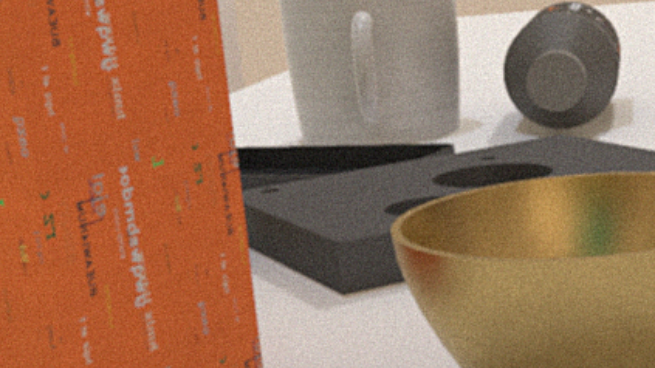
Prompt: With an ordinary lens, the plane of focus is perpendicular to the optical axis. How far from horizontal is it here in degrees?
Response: 80°

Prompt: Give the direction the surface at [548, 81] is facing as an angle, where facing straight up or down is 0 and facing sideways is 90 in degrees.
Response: 90°

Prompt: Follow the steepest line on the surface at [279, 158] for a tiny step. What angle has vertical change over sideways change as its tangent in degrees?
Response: 90°

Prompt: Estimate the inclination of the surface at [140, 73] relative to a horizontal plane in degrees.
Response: 90°

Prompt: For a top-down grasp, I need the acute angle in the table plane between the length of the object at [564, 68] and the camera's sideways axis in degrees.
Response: 77°

